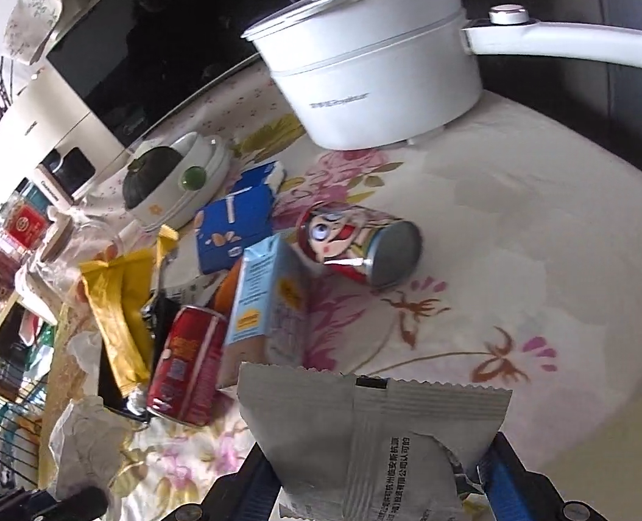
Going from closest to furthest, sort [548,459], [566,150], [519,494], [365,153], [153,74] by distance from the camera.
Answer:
[519,494]
[548,459]
[566,150]
[365,153]
[153,74]

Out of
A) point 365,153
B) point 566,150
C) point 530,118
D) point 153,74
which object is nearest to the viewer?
point 566,150

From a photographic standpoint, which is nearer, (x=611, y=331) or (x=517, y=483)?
(x=517, y=483)

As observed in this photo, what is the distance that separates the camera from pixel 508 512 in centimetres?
6.9

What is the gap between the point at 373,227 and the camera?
23.1 cm

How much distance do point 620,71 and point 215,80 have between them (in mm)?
534

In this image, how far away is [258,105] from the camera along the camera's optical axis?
1.911 feet

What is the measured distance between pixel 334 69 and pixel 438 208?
0.161 meters

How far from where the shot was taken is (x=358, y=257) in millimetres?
229

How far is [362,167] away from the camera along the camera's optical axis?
38.3cm

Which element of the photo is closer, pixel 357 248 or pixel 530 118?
pixel 357 248

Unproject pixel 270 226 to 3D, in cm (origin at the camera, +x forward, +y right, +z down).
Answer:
(34.4, -4.6, -3.2)

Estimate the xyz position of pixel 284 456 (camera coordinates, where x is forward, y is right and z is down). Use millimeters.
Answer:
(95, -12, 55)

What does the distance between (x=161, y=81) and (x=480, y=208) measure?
0.486 meters

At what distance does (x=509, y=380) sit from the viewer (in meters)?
0.173

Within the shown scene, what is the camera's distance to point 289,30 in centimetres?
29.4

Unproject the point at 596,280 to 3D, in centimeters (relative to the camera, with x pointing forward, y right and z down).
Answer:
(18.4, 16.5, 0.4)

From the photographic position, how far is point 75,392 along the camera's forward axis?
1.353 feet

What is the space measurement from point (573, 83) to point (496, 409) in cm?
49.9

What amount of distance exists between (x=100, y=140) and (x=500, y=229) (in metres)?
0.696

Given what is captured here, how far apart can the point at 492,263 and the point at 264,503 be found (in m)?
0.205

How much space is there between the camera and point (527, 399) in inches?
6.36

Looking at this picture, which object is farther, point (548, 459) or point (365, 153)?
point (365, 153)
